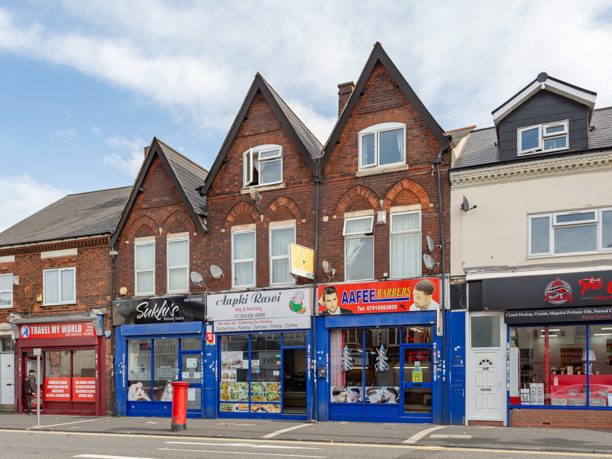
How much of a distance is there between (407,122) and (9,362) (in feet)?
57.3

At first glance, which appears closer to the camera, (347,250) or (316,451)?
(316,451)

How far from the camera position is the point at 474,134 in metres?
19.1

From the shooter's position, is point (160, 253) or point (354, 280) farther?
point (160, 253)

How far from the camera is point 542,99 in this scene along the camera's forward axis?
16040mm

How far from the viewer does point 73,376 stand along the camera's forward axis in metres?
21.7

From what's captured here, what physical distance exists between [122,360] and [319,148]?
10169 millimetres

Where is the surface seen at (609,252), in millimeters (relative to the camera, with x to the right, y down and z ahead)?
(7526, 558, 14583)

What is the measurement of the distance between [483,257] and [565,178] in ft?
9.62

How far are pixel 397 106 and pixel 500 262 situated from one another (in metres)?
5.47

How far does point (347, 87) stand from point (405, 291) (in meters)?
7.88

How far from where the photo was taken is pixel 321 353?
57.2ft

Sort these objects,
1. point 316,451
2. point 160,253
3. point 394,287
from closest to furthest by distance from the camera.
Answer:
point 316,451 → point 394,287 → point 160,253

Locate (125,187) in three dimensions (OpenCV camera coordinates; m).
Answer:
(-7.81, -1.81, 25.74)

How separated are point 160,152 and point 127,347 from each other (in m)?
6.94

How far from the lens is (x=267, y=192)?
755 inches

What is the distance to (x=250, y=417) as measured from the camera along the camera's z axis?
18489 millimetres

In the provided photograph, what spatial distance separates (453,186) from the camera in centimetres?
1647

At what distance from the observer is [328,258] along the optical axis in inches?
702

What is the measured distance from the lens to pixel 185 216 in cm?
2048

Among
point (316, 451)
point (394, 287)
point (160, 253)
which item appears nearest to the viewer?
point (316, 451)

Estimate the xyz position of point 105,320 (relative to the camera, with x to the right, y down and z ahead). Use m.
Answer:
(-7.15, 3.24, 21.16)
